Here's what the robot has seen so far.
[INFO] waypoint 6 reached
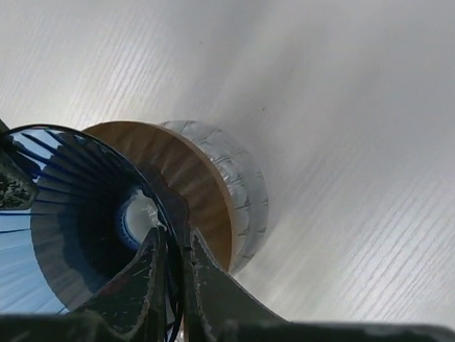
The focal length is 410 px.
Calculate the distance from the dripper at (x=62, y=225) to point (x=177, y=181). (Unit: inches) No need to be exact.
2 inches
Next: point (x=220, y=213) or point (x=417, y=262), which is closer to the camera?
point (x=220, y=213)
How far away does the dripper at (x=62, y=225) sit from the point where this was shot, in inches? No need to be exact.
7 inches
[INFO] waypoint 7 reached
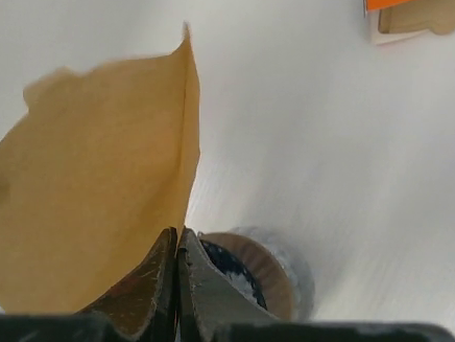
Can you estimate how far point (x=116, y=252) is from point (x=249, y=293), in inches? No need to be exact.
4 inches
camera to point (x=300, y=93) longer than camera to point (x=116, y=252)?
yes
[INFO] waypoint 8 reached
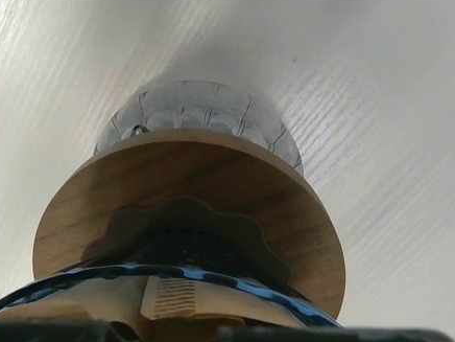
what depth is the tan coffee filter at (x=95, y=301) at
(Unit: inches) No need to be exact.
3 inches
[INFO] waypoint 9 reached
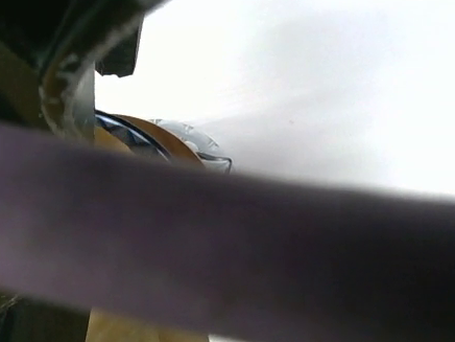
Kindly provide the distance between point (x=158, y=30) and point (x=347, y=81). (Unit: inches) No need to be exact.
5 inches
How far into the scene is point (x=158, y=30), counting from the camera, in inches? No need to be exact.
10 inches
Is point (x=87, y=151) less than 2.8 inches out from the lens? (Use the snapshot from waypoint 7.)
no
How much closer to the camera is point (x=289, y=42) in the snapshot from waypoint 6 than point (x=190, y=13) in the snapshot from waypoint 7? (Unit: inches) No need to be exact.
7 inches
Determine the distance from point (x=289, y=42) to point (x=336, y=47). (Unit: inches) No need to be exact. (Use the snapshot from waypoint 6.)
1 inch
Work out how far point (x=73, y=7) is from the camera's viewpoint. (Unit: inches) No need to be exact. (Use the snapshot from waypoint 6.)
11 inches
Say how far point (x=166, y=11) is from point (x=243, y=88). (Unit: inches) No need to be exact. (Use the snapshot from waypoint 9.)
3 inches
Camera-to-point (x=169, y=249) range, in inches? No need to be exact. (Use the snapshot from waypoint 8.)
4 inches
